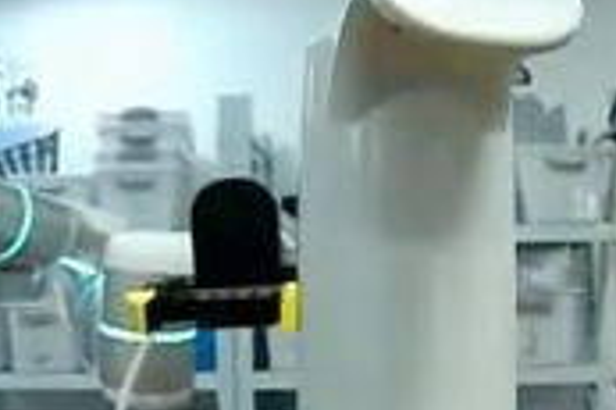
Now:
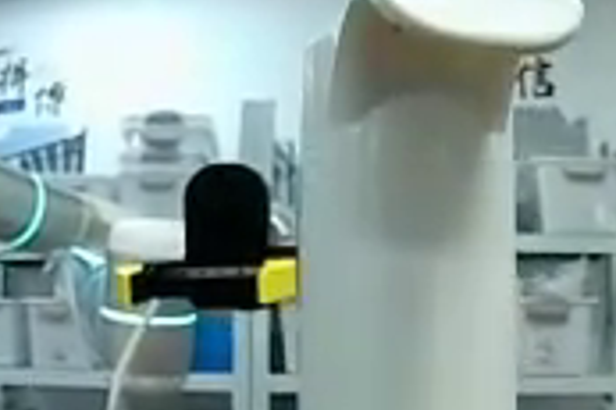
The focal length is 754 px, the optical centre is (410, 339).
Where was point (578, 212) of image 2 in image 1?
[560, 201]
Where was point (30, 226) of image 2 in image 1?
[17, 238]
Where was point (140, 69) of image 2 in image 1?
[115, 65]
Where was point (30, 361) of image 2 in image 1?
[11, 366]
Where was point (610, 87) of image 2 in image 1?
[590, 74]
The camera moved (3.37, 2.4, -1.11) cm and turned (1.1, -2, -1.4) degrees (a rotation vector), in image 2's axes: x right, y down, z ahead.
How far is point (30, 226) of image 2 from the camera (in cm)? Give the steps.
In image 1: (17, 238)
Lens distortion: too large to triangulate
Estimated depth ~ 87.7 cm
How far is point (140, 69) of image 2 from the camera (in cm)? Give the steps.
In image 1: (115, 65)
Lens distortion: too large to triangulate
Estimated depth ~ 280.4 cm
